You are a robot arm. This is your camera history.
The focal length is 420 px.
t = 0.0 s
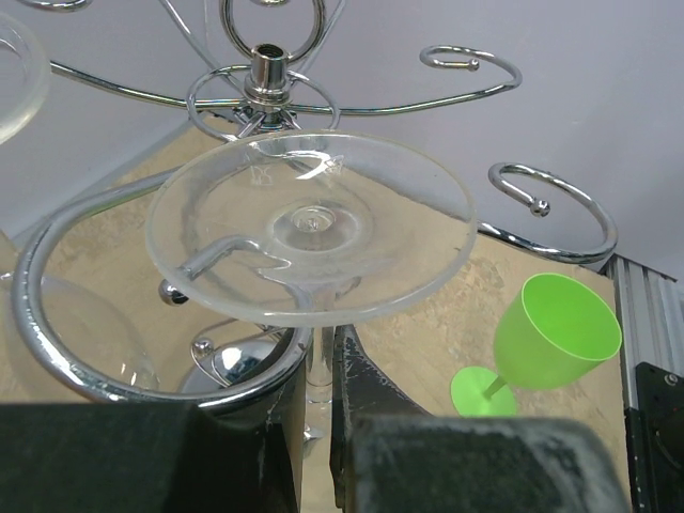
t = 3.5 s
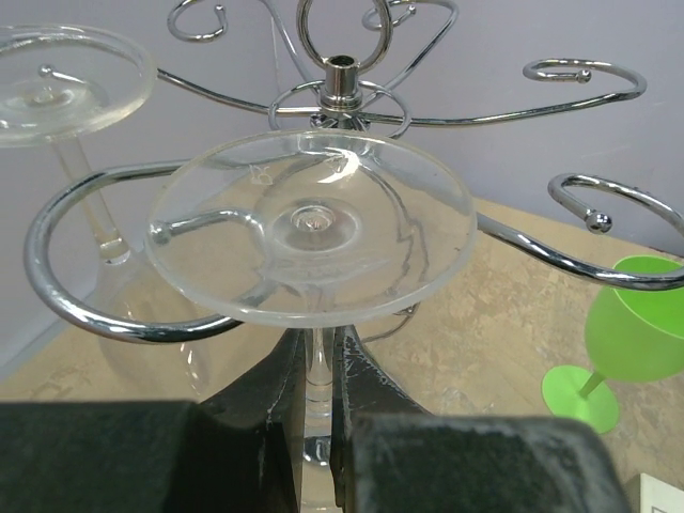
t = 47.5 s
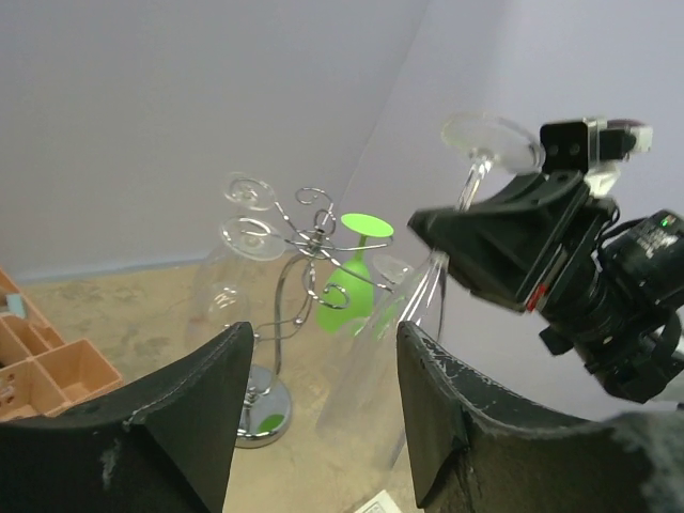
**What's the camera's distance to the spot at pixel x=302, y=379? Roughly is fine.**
Roughly 30 in

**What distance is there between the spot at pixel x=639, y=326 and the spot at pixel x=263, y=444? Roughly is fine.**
Roughly 20 in

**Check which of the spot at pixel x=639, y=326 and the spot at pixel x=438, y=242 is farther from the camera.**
The spot at pixel x=639, y=326

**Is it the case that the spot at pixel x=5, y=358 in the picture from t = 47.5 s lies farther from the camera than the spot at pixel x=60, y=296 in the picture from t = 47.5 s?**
Nope

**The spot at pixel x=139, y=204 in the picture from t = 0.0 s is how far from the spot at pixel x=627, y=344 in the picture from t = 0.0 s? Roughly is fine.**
Roughly 26 in

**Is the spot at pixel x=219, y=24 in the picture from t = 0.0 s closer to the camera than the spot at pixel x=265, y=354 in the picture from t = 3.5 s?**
Nope

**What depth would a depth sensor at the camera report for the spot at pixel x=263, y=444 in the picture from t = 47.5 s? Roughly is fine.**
Roughly 24 in

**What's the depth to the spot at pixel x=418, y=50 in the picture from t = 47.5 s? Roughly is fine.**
Roughly 37 in

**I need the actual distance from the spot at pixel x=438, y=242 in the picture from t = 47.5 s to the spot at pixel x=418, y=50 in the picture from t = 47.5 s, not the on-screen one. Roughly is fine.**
Roughly 34 in

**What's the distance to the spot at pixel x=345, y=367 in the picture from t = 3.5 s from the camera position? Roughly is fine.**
Roughly 4 in

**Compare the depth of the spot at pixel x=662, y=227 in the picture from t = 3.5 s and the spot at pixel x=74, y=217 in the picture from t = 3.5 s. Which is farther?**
The spot at pixel x=662, y=227 in the picture from t = 3.5 s

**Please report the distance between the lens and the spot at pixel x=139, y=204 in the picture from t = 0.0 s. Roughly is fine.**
Roughly 21 in

